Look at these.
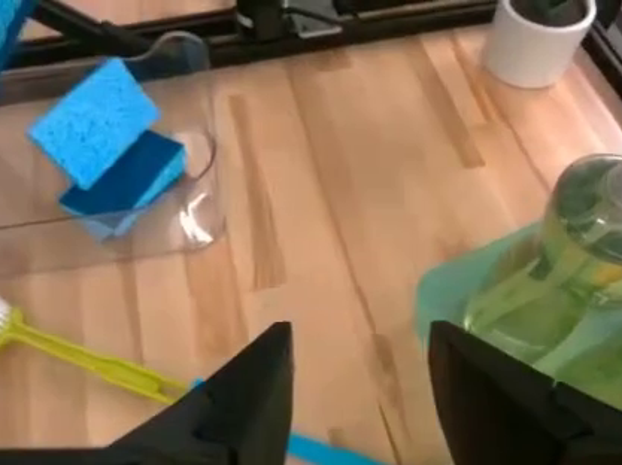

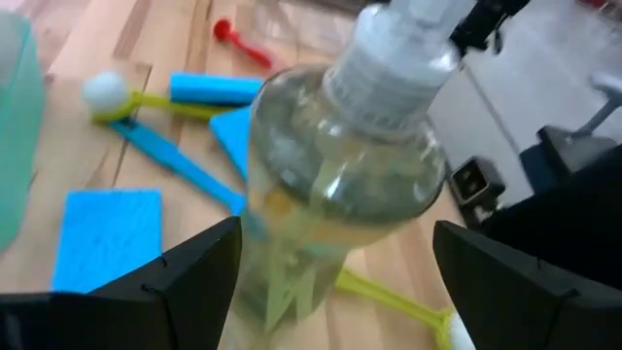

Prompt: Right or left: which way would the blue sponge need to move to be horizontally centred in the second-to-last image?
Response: right

